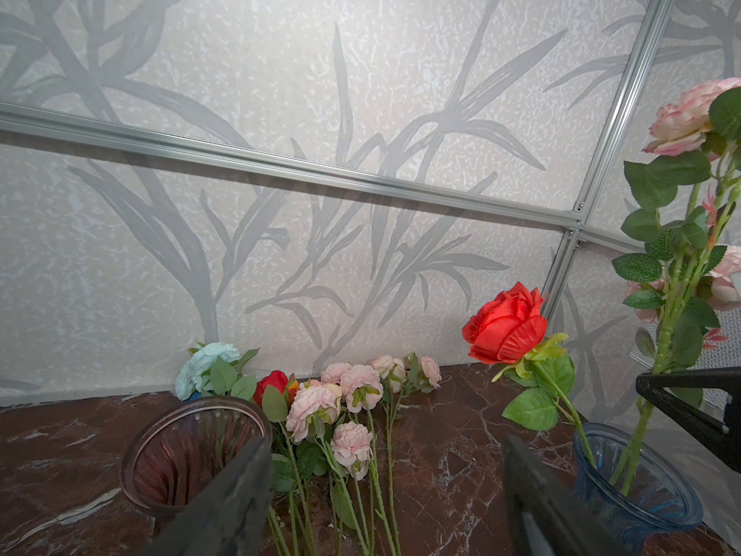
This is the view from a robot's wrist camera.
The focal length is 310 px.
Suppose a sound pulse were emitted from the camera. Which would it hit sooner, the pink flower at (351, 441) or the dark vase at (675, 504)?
The dark vase.
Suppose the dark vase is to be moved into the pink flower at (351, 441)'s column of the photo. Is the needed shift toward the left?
Yes.
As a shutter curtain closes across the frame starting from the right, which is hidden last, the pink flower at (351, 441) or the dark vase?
The pink flower.
